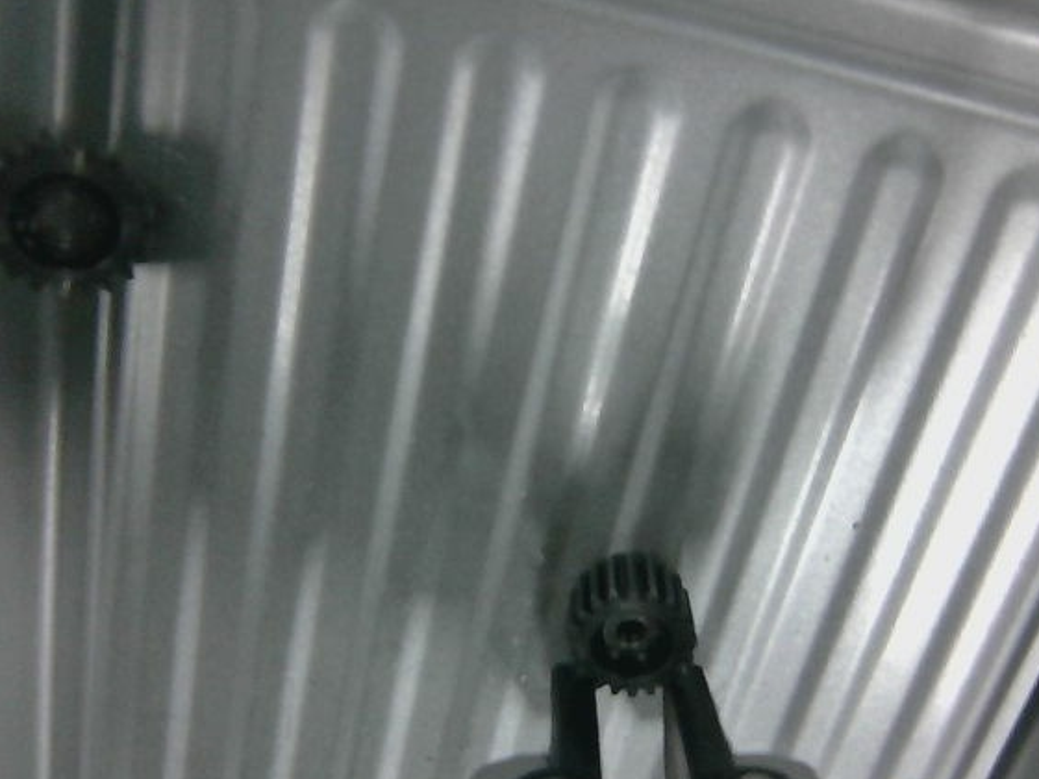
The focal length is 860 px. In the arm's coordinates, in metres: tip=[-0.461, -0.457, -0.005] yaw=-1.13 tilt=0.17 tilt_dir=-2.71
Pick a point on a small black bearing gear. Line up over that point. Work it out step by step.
Small black bearing gear: pixel (628, 622)
Where the gripper would land: (627, 715)
Gap right in the picture ≈ -0.001 m
Gap up in the picture ≈ 0.025 m
Picture right, in the arm's axes = (cos(yaw), sin(yaw)) = (cos(-1.13), sin(-1.13)) = (0.427, -0.904)
Picture up, in the arm's axes = (-sin(yaw), cos(yaw)) = (0.904, 0.427)
Move = gap right × picture right + gap up × picture up = -0.001 × (0.427, -0.904) + 0.025 × (0.904, 0.427) = (0.022, 0.012) m
New position = tip + move = (-0.461, -0.457) + (0.022, 0.012) = (-0.439, -0.445) m
Length of the move = √(0.022² + 0.012²) = 0.025 m
Lined up already (within 0.02 m)? 0.025 ≥ 0.02, so no
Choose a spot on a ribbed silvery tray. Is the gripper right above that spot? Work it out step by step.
Ribbed silvery tray: pixel (893, 337)
Where the gripper would land: (627, 715)
Gap right in the picture ≈ 0.042 m
Gap up in the picture ≈ 0.072 m
Picture right, in the arm's axes = (cos(yaw), sin(yaw)) = (cos(-1.13), sin(-1.13)) = (0.427, -0.904)
Picture up, in the arm's axes = (-sin(yaw), cos(yaw)) = (0.904, 0.427)
Move = gap right × picture right + gap up × picture up = 0.042 × (0.427, -0.904) + 0.072 × (0.904, 0.427) = (0.083, -0.007) m
New position = tip + move = (-0.461, -0.457) + (0.083, -0.007) = (-0.378, -0.464) m
Length of the move = √(0.083² + (-0.007)²) = 0.083 m
Lined up (within 0.02 m)? 0.083 ≥ 0.02, so no
